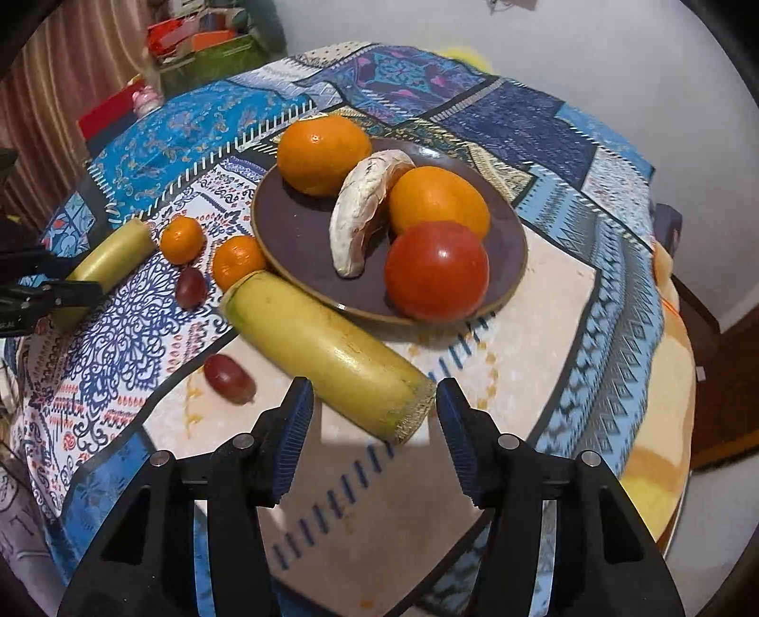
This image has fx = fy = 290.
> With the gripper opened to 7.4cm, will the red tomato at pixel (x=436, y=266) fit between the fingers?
yes
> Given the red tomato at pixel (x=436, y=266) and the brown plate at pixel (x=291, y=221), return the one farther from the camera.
the brown plate
